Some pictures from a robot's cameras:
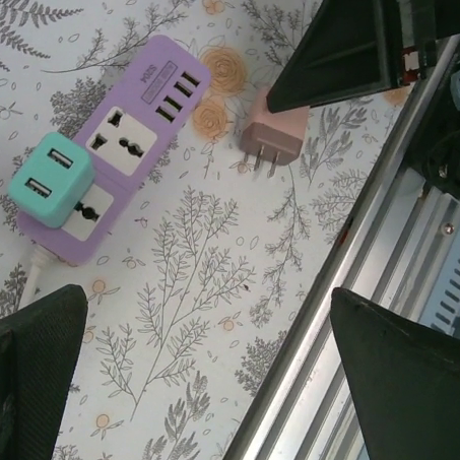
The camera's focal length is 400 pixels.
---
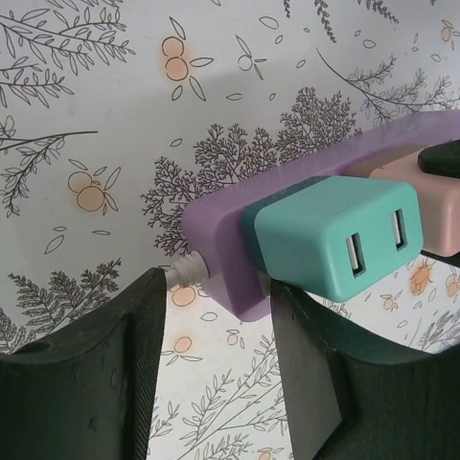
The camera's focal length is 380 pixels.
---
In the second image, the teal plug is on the right.
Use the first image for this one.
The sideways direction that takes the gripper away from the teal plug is right.
